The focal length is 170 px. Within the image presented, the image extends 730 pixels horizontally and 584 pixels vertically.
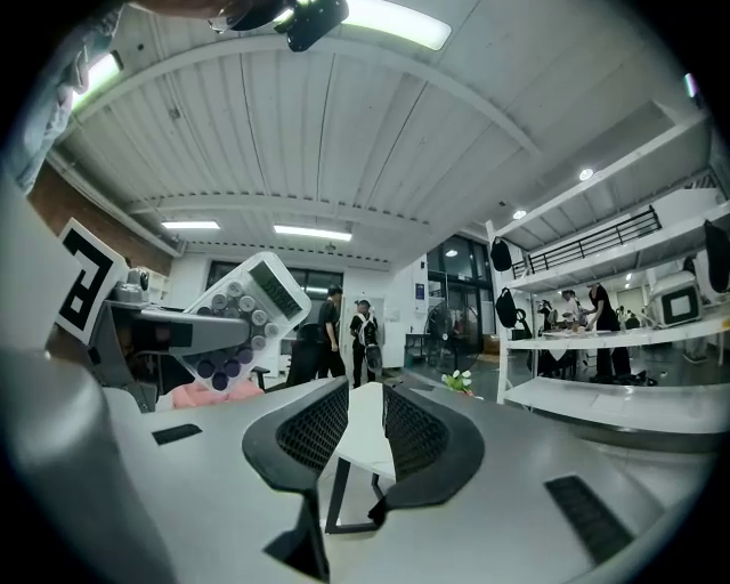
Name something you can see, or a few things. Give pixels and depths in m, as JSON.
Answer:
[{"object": "calculator", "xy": [246, 307], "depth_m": 0.148}]

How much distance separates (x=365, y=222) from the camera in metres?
2.456

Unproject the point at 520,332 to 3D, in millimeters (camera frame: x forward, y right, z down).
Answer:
(4824, 5373, 1342)

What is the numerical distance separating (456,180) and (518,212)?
5251mm

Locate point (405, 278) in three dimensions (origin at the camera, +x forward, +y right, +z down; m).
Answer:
(4.547, 1.014, -0.413)

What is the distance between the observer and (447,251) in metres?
5.617

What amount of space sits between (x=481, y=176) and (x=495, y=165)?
0.207 m

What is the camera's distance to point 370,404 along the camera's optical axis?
780 millimetres

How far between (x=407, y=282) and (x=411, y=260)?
994 millimetres

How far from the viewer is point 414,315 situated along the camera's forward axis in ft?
14.349

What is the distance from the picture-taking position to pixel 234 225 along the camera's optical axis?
2712 mm

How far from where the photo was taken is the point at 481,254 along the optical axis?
618.8 cm

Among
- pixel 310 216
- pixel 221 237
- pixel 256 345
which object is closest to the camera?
pixel 256 345

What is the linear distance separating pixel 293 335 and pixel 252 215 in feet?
9.048

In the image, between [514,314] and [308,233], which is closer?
[514,314]

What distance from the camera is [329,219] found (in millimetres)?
2705

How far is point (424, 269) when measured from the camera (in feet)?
15.748

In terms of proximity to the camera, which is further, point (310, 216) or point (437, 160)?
point (310, 216)
